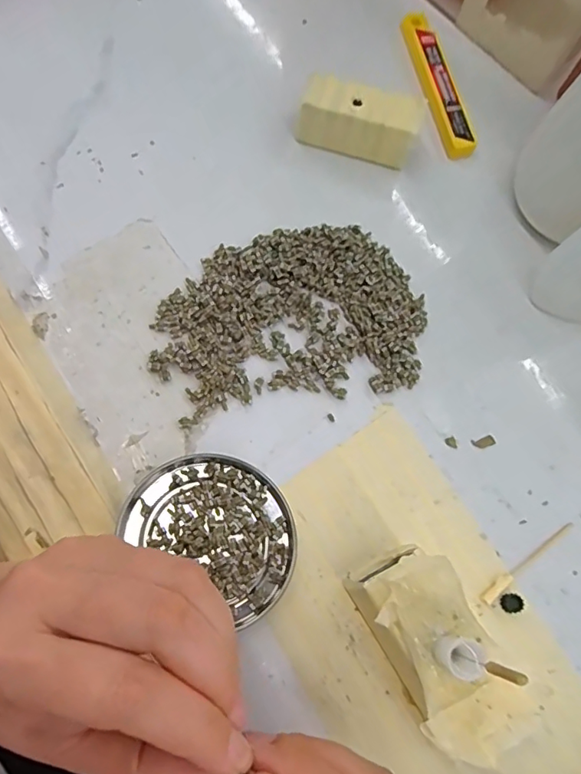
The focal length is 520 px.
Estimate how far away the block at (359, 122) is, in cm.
29.2
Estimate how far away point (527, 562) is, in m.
0.244
